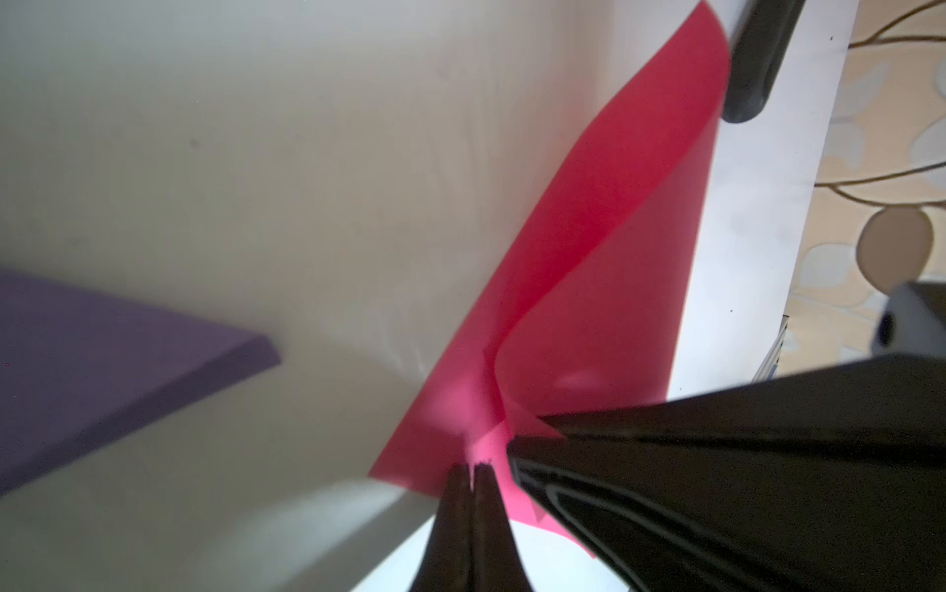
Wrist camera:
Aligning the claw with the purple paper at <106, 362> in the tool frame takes 51 millimeters to the left and 60 millimeters up.
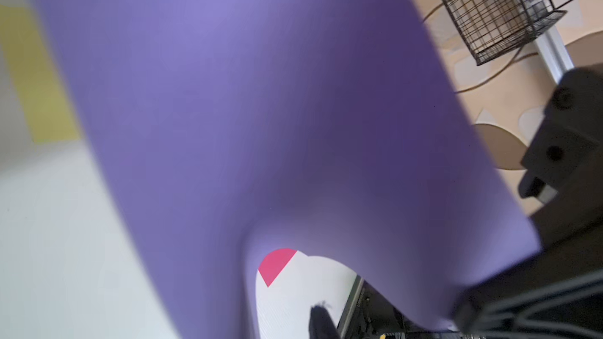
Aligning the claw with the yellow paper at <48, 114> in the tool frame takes 233 millimeters to the left and 0 millimeters up.
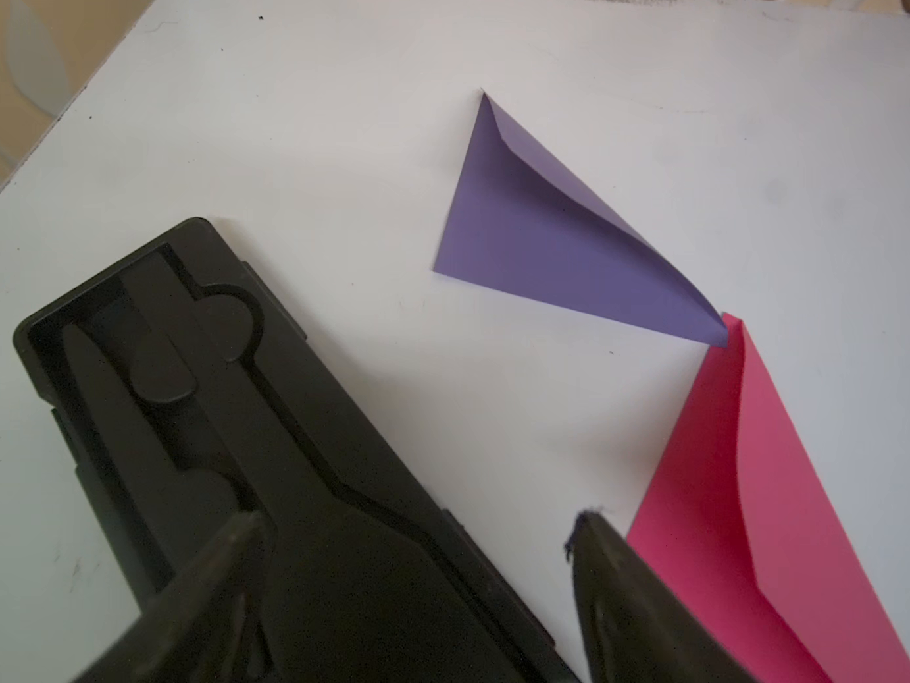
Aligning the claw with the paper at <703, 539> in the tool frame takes 109 millimeters to the right and 69 millimeters down.
